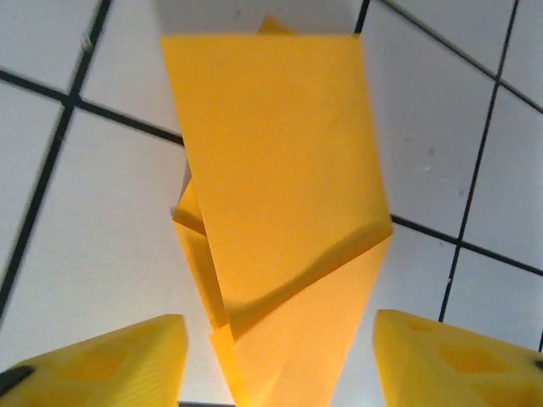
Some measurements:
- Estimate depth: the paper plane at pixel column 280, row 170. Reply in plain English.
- The estimated depth of the paper plane at pixel column 280, row 170 from the camera is 5.2 inches.
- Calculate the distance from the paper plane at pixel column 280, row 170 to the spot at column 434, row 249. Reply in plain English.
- In the real scene, the paper plane at pixel column 280, row 170 and the spot at column 434, row 249 are separated by 4.2 inches, point to point.
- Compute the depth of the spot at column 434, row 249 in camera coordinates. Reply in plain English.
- Along the camera's viewing axis, the spot at column 434, row 249 is 7.2 inches out.
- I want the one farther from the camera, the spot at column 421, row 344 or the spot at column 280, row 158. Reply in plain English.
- For the spot at column 421, row 344 versus the spot at column 280, row 158, the deeper object is the spot at column 280, row 158.
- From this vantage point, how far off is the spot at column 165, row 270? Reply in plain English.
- The scene depth at the spot at column 165, row 270 is 5.1 inches.
